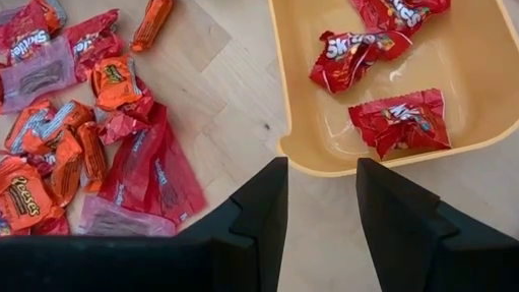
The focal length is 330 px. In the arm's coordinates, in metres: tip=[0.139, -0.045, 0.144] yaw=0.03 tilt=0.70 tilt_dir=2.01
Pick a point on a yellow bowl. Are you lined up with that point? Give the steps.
Yellow bowl: at (495, 48)
Spot straight below the gripper: (371, 186)
Gap right in the image ≈ 0.082 m
Gap up in the image ≈ 0.077 m
Image right, in the arm's axes = (cos(yaw), sin(yaw)) = (cos(0.03), sin(0.03)) = (1.000, 0.030)
Image up, in the arm's axes = (-sin(yaw), cos(yaw)) = (-0.030, 1.000)
Move = gap right * image right + gap up * image up = 0.082 * (1.000, 0.030) + 0.077 * (-0.030, 1.000) = (0.080, 0.079) m
Goal = tip + move = (0.139, -0.045) + (0.080, 0.079) = (0.219, 0.034) m
Distance to move = sqrt(0.080^2 + 0.079^2) = 0.112 m
Lined up (within 0.02 m)? 0.112 >= 0.02, so no
